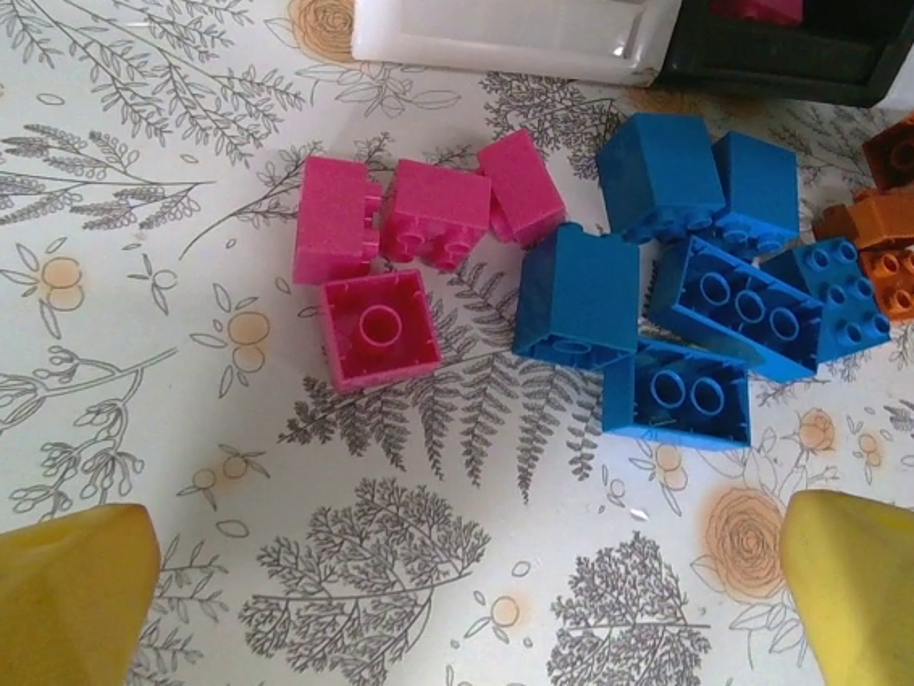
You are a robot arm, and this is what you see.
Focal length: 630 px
relative to the blue lego seen at 582,278, is the white container seen at 596,20 down or up in the photo
Answer:
up
Hey, are your fingertips off to the left of the blue lego seen at 582,278?
Answer:
yes
If the robot moves its gripper to the left, does the gripper head toward the white container seen at 596,20?
Answer:
no
To get the magenta brick seen at 527,209 onto the white container seen at 596,20, is the required image direction down or up?
Answer:
up
Gripper stays still; the magenta brick seen at 527,209 moves. Left or right in the image to align?
Answer:
left
